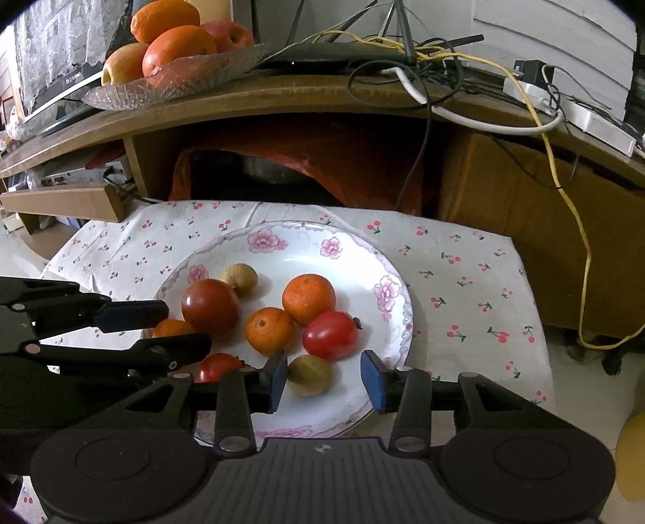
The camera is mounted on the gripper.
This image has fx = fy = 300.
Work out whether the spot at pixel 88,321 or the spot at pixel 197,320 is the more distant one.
The spot at pixel 197,320 is further away.
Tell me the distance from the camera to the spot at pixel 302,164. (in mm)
About 320 millimeters from the camera.
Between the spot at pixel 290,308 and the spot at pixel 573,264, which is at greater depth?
The spot at pixel 573,264 is the more distant one.
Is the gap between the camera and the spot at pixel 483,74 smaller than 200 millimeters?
Nope.
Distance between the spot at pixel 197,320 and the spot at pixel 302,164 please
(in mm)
Around 220 millimeters, point to point.
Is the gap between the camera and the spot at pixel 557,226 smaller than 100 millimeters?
Nope.
